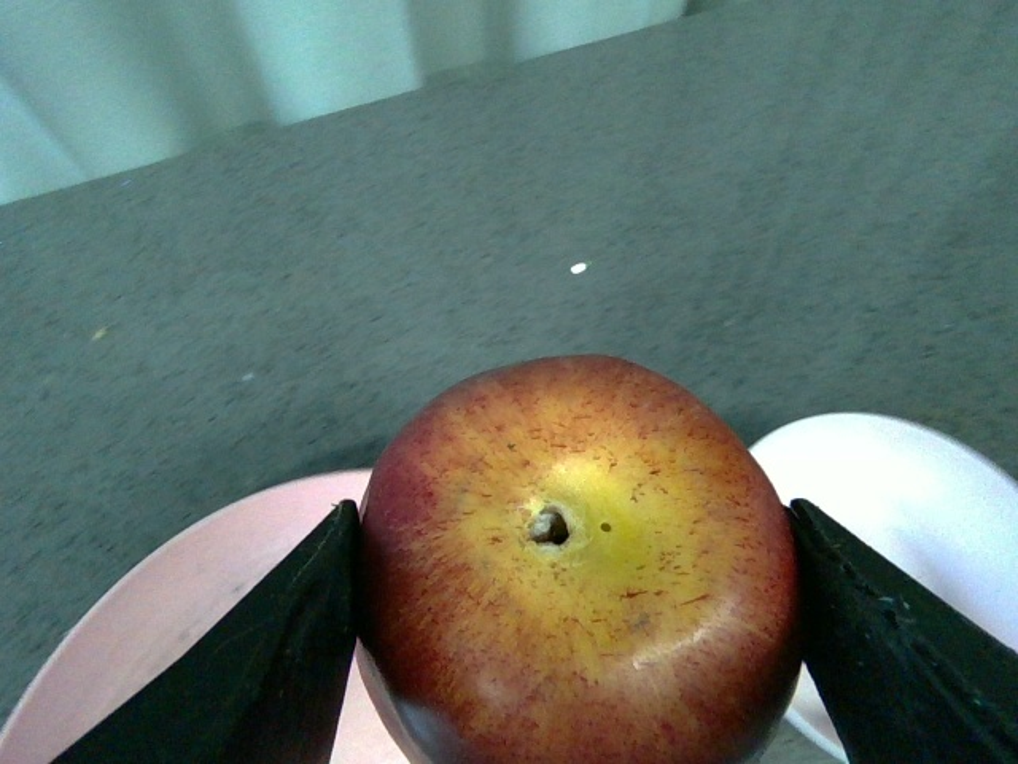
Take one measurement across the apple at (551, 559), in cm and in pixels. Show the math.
Real size: about 6.0 cm
Opposite edges: (360, 559), (794, 559)
Size in the image = 794 - 360 = 434 px
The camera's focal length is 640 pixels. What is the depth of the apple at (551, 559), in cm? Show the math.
Depth = focal length * real size / size in the image = 640 * 6.0 / 434 = 8.8 cm
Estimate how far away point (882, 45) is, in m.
0.473
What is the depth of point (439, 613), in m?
0.081
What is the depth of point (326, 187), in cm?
38.0
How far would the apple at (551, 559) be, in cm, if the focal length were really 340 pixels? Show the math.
Depth = focal length * real size / size in the image = 340 * 6.0 / 434 = 4.7 cm
